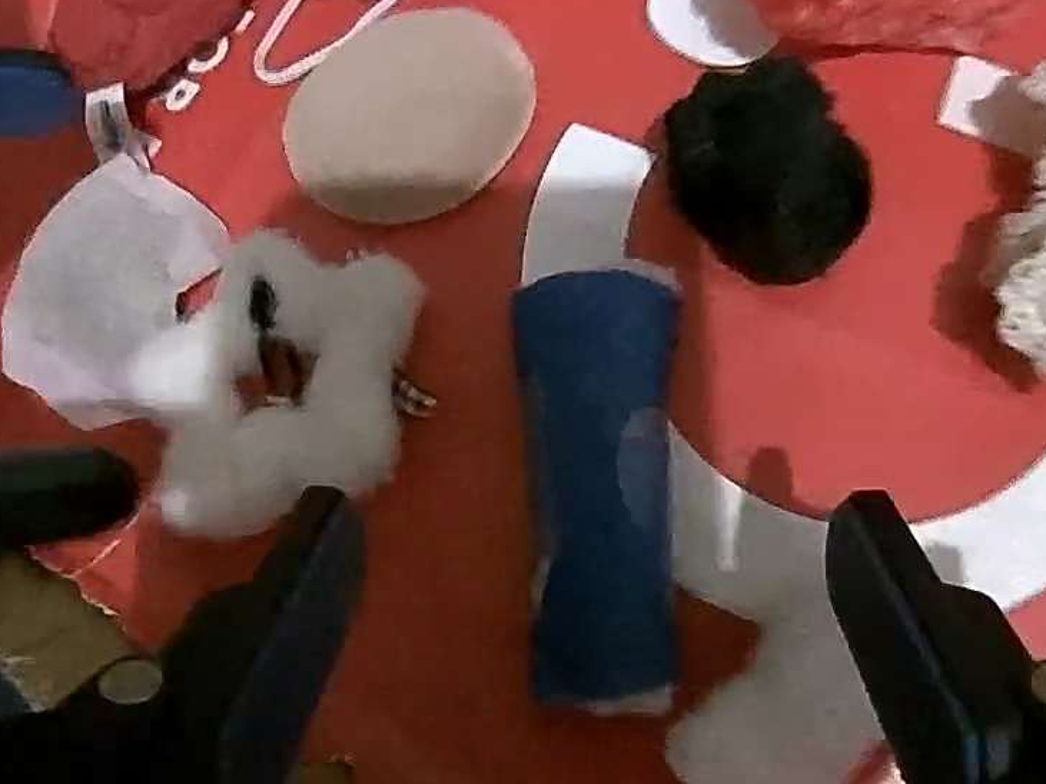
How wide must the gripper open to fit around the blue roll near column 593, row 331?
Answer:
About 0.9in.
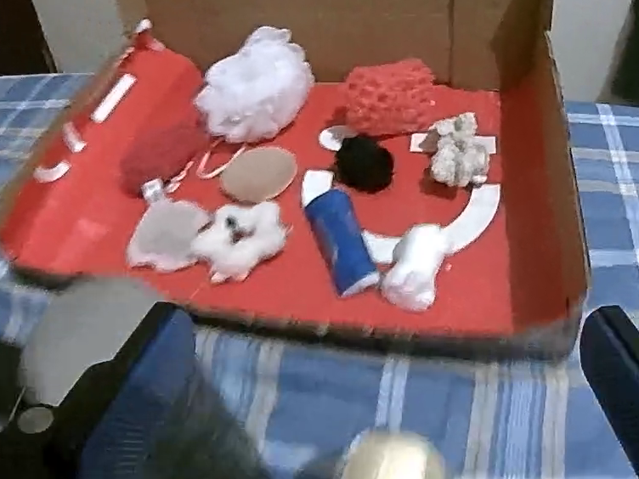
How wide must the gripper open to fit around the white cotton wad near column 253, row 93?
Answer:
About 3.6in.
